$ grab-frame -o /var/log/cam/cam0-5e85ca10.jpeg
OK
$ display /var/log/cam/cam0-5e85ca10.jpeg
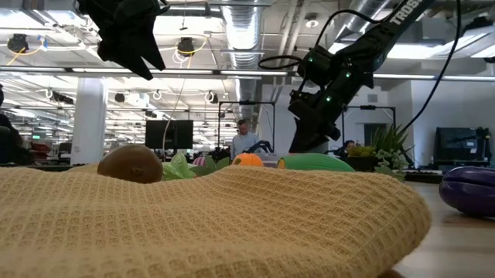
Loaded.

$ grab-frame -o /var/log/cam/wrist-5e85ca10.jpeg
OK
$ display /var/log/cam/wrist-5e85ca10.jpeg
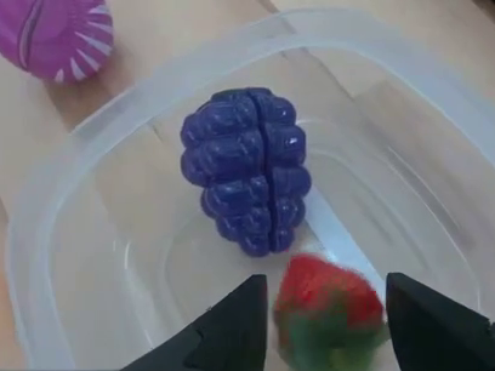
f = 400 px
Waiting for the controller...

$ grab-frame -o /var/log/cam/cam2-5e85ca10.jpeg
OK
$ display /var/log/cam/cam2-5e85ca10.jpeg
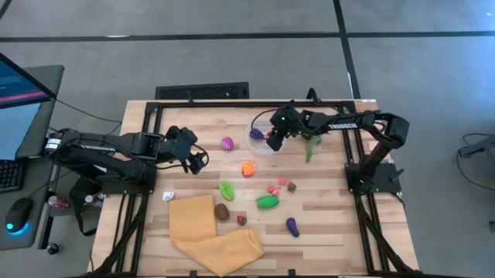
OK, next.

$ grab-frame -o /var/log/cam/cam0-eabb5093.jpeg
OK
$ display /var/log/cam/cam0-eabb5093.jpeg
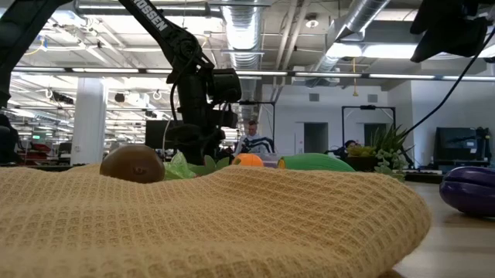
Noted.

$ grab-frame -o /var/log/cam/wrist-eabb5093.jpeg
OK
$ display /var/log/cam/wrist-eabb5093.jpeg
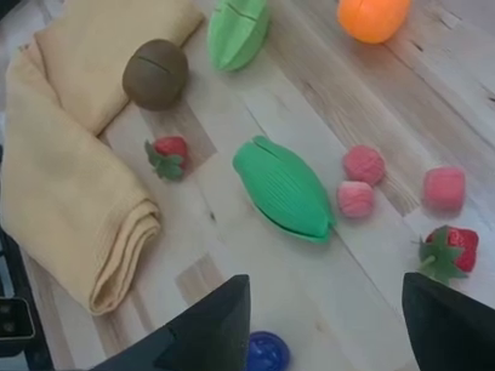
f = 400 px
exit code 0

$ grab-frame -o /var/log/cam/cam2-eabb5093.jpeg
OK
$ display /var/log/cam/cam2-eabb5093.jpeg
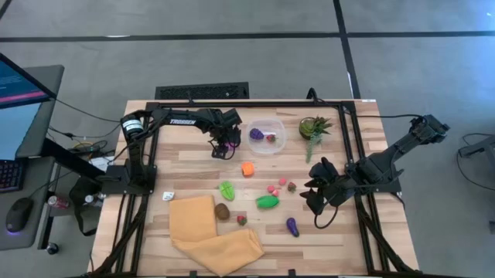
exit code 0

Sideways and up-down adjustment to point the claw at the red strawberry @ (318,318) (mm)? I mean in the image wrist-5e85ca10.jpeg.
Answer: 3 mm to the left and 3 mm down in the end effector's frame.
